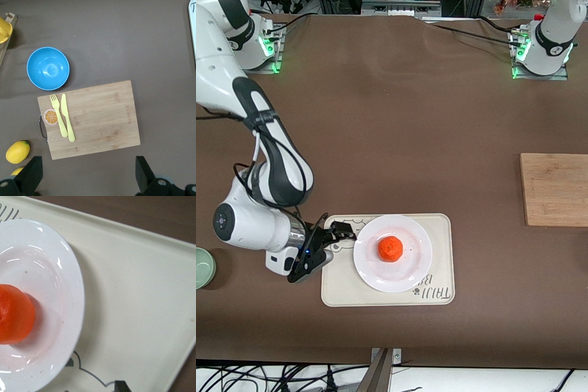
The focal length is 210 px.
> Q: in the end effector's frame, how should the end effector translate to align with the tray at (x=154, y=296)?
right: 3.9 inches, then up: 2.6 inches
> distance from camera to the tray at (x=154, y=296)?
around 8.5 inches
